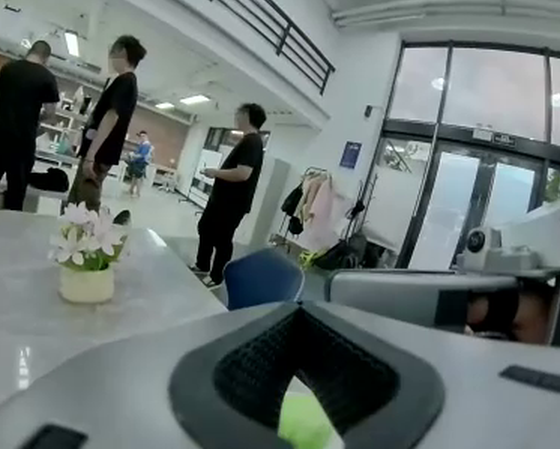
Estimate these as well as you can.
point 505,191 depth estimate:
2351 mm
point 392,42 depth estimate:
2917 mm
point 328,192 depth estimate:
3305 mm
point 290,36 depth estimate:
2870 mm
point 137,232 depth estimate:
902 mm
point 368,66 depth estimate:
3219 mm
